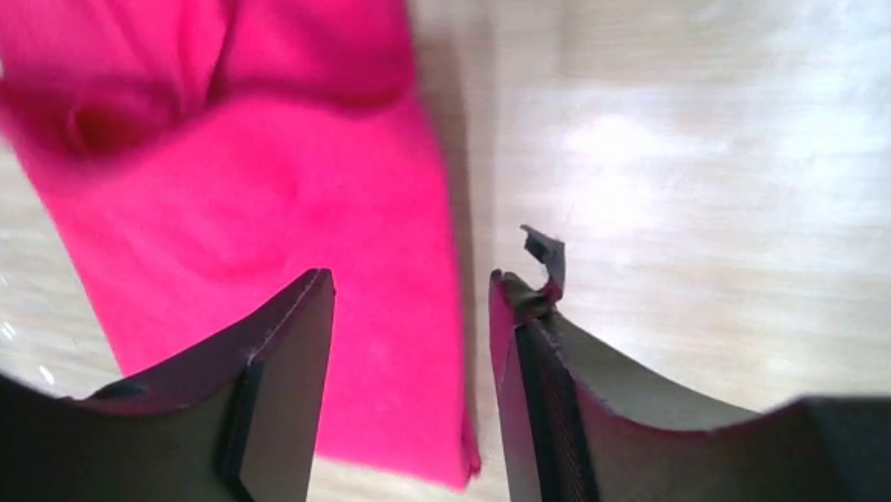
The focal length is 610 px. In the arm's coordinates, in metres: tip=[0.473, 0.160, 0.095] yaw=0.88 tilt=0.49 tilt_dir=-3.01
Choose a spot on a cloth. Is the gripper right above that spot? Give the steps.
Cloth: pixel (189, 3)
Going straight down, the gripper lands at: (494, 149)
Error right in the image ≈ -0.112 m
Error up in the image ≈ 0.043 m
Image right, in the arm's axes = (cos(yaw), sin(yaw)) = (cos(0.88), sin(0.88)) = (0.637, 0.771)
Image up, in the arm's axes = (-sin(yaw), cos(yaw)) = (-0.771, 0.637)
Move = error right * image right + error up * image up = -0.112 * (0.637, 0.771) + 0.043 * (-0.771, 0.637) = (-0.104, -0.059) m
New position = tip + move = (0.473, 0.160) + (-0.104, -0.059) = (0.369, 0.101) m
Distance to move = sqrt((-0.104)^2 + (-0.059)^2) = 0.120 m
Lined up (within 0.02 m)? 0.120 >= 0.02, so no
